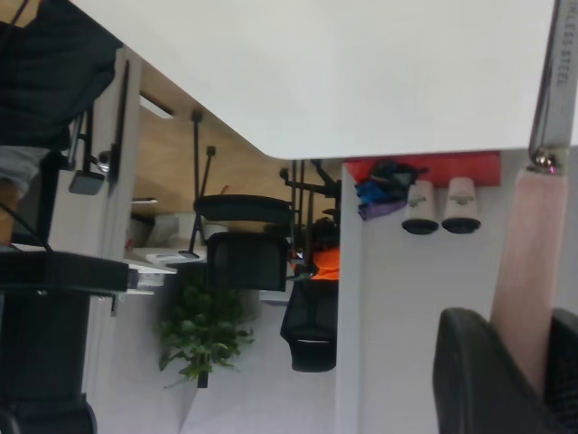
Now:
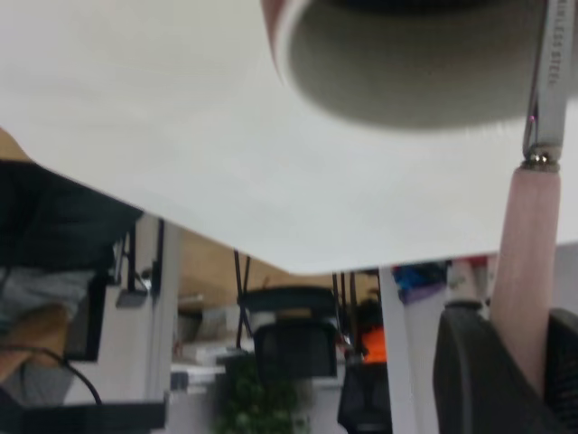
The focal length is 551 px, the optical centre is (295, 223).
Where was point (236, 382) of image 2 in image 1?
[184, 289]
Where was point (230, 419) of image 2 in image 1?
[175, 324]
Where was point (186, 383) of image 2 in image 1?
[136, 280]
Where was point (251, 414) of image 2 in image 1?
[196, 322]
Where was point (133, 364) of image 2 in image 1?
[83, 252]
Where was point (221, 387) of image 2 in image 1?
[169, 293]
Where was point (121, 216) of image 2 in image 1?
[82, 87]
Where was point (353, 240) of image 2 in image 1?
[338, 115]
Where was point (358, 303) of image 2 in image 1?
[314, 221]
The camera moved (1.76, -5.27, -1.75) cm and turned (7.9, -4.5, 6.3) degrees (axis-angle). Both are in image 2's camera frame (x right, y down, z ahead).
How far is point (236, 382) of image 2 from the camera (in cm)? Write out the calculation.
Same point in image 1: (184, 289)
Lens distortion: small
With the camera's turn undone = (184, 289) rotated by (-7.9, 4.5, -6.3) degrees = (238, 376)
Shift in y = 376 − 382 = -6 px, too small to triangulate
Estimated depth ≈ 477.8 cm
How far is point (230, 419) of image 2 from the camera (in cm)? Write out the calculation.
Same point in image 1: (175, 324)
Lens distortion: small
With the camera's turn undone = (175, 324) rotated by (-7.9, 4.5, -6.3) degrees = (232, 414)
Shift in y = 414 − 419 = -5 px, too small to triangulate
Estimated depth ≈ 471.6 cm
